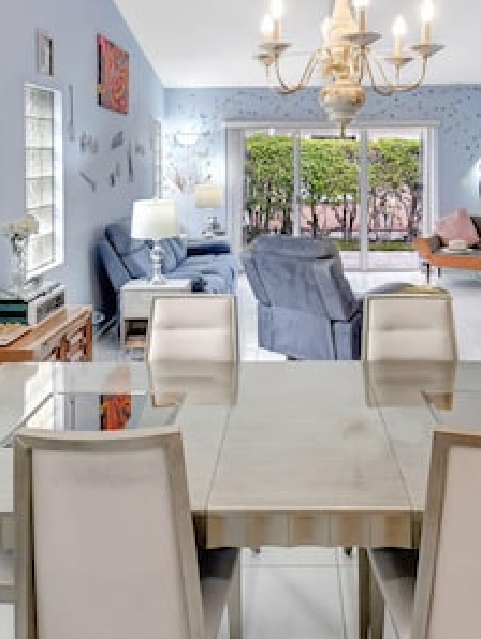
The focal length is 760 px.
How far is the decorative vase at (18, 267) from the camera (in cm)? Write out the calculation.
Edges: (18, 233), (18, 294)
Real size ≈ 30.6 cm
Size in the image = 294 - 233 = 61 px
Distance from the camera = focal length · real size / size in the image = 760 · 30.6 / 61 = 381.2 cm
